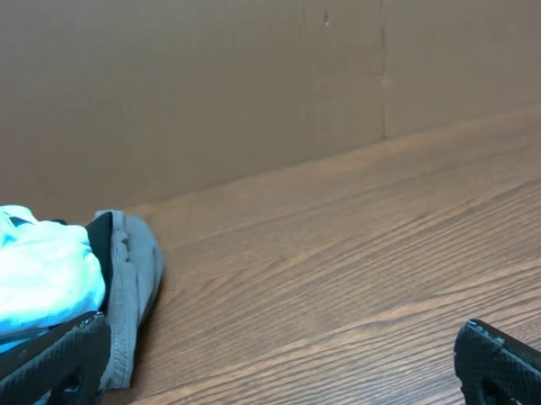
What is the distance between the shirt located at 1,270 and the spot at 362,172, measured point to point? Tell me briefly.
Around 18.4 inches, point to point.

What is the distance between the spot at 502,257 and the spot at 107,331, measured point to point? Tell me briefly.
Around 14.7 inches, point to point.

What is the distance between the spot at 426,293 and the spot at 422,317, measured point to point? Tell me briefly.
Around 1.2 inches, point to point.

What is the distance between the spot at 5,143 and the spot at 330,171, measured point to point? Tell me briefly.
Around 18.6 inches, point to point.

